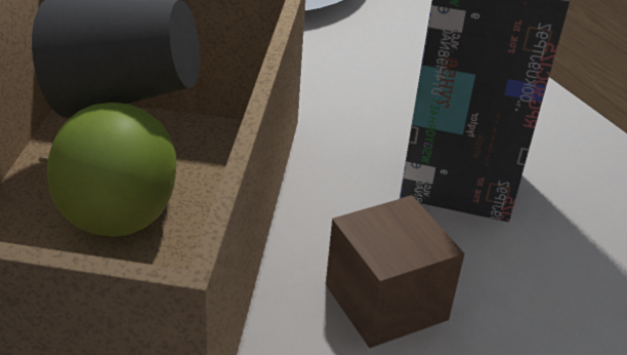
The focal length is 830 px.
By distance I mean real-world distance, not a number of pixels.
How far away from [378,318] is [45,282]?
0.19 meters

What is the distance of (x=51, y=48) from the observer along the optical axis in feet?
1.63

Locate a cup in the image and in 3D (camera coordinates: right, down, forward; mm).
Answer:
(112, 50), at (-122, -76, 494)

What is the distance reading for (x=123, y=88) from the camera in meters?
0.51

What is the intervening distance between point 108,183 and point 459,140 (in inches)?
8.83

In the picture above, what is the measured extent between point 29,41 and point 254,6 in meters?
0.16

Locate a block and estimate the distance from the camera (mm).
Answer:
(392, 270), 450 mm

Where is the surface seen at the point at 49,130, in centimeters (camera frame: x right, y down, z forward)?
(-19.8, -3.5, 61.5)

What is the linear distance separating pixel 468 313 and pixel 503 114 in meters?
0.12

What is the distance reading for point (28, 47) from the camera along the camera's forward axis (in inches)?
22.76

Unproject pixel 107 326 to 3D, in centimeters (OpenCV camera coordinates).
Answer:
(-9.1, 6.6, 36.3)

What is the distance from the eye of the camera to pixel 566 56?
220.3cm

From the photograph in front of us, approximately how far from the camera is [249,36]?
0.60m

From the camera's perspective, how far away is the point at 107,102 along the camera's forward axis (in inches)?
20.41

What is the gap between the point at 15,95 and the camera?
1.867 ft

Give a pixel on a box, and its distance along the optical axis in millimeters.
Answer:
[489,55], 500 millimeters

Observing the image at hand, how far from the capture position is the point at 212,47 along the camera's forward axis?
0.61 metres
